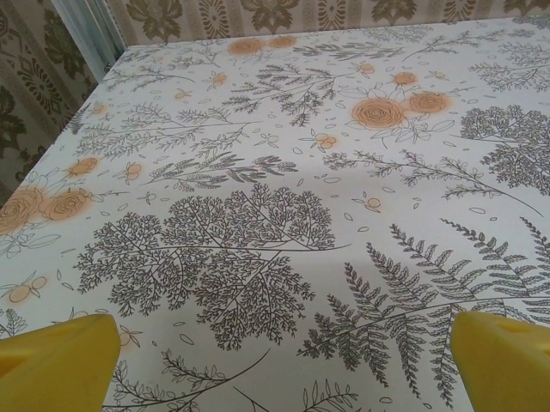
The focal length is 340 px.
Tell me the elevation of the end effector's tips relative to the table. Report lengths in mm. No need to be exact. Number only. 70
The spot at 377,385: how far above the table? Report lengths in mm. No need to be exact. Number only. 0
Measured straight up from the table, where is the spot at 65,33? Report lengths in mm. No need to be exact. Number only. 25
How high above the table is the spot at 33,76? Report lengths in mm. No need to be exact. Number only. 15
